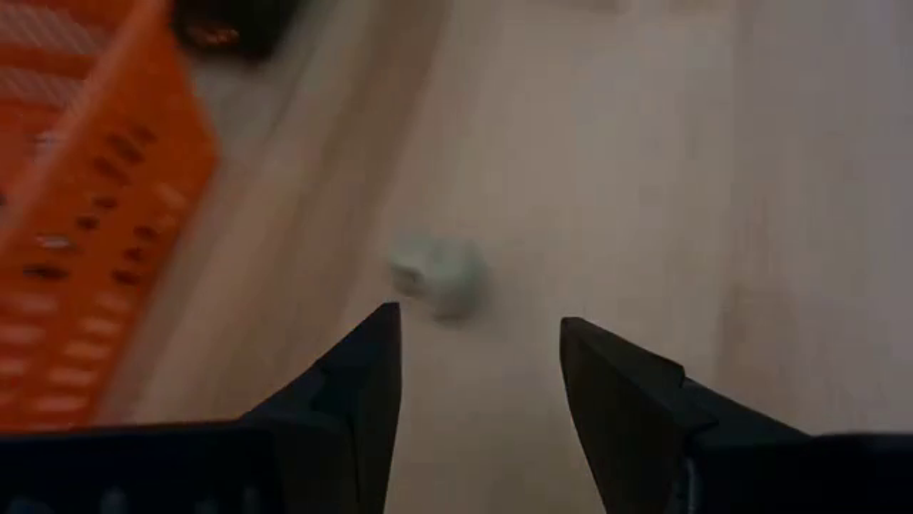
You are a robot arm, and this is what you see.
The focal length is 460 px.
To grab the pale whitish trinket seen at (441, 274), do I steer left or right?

Left for the pale whitish trinket seen at (441, 274).

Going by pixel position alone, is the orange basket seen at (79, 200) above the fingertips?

Yes.

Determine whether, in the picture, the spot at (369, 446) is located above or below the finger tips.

In the picture, the spot at (369, 446) is below the finger tips.

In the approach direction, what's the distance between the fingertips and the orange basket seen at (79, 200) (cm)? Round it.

Still 1 centimetre.

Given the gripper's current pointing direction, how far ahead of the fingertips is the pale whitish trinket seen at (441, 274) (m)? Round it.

0.03 metres from the fingertips.

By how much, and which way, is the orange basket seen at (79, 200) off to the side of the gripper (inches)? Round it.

It's 4 inches left.

